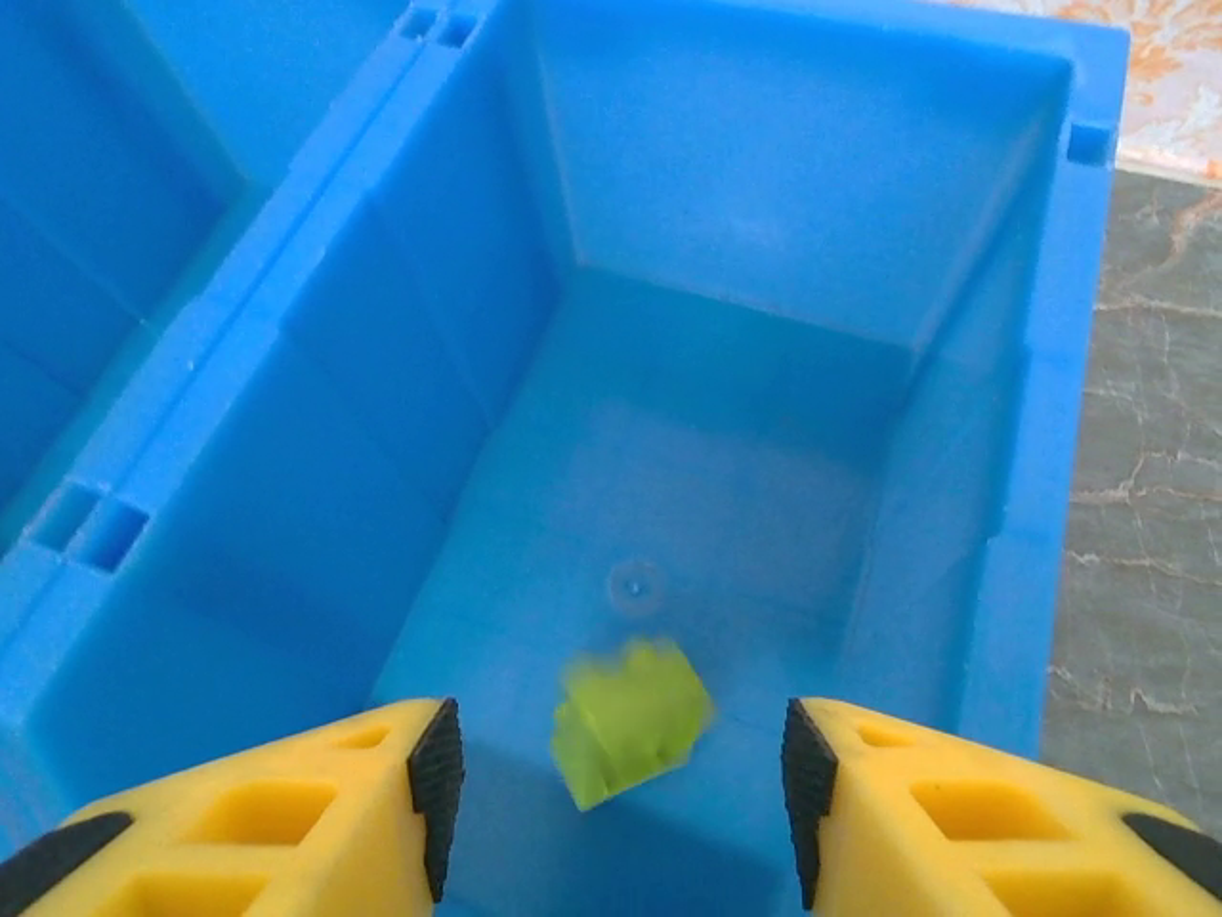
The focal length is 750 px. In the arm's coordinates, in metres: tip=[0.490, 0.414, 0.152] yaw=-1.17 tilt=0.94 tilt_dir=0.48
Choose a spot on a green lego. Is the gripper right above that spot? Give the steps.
Green lego: pixel (634, 711)
Where the gripper would land: (665, 790)
Offset right in the image ≈ -0.005 m
Offset up in the image ≈ 0.015 m
Image right, in the arm's axes = (cos(yaw), sin(yaw)) = (cos(-1.17), sin(-1.17)) = (0.390, -0.921)
Image up, in the arm's axes = (-sin(yaw), cos(yaw)) = (0.921, 0.390)
Move = offset right × image right + offset up × image up = -0.005 × (0.390, -0.921) + 0.015 × (0.921, 0.390) = (0.012, 0.010) m
Goal = tip + move = (0.490, 0.414) + (0.012, 0.010) = (0.502, 0.424) m
Distance to move = √(0.012² + 0.010²) = 0.016 m
Lined up (within 0.02 m)? 0.016 < 0.02, so yes
